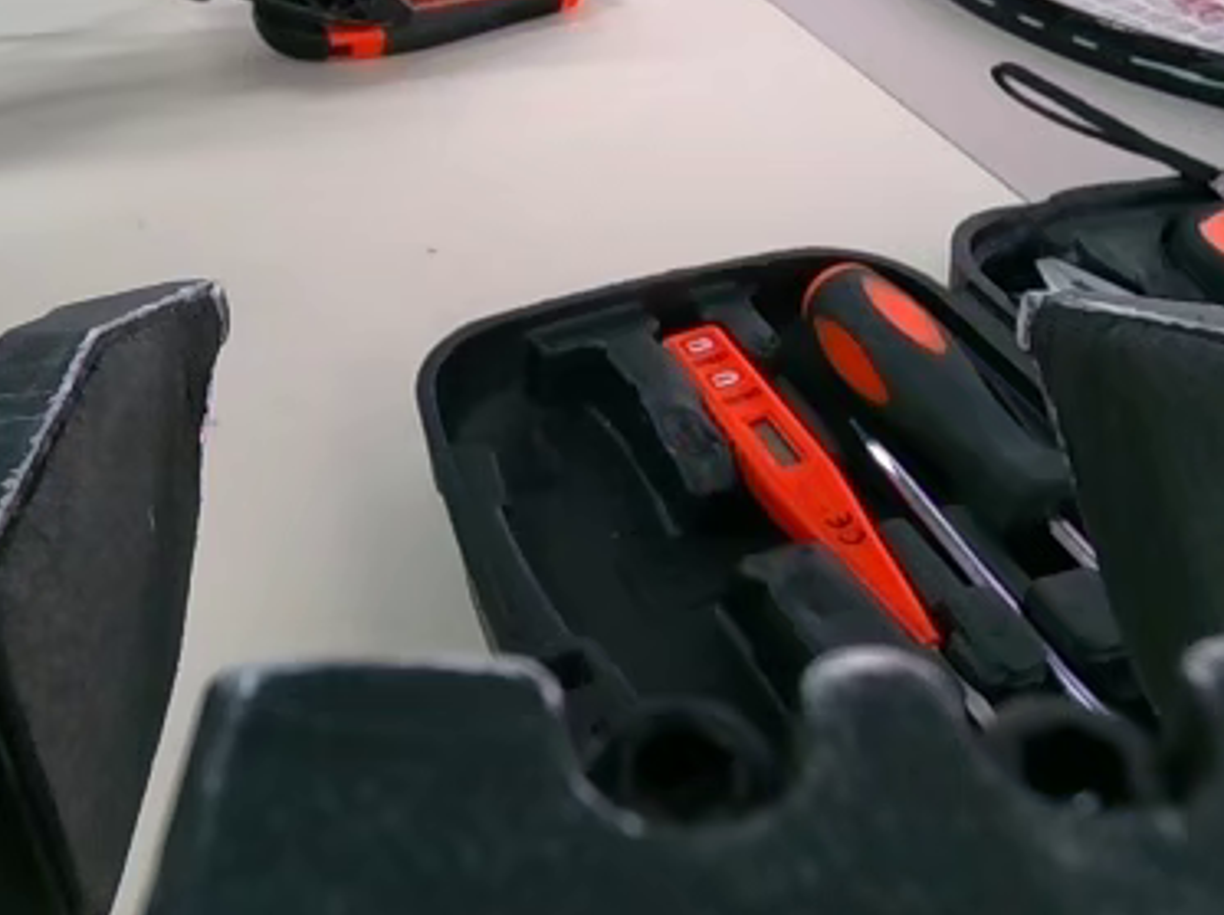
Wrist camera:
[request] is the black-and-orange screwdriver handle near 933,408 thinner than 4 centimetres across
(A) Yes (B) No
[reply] A
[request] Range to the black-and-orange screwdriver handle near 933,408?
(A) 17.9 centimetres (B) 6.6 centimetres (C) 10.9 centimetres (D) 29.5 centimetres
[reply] D
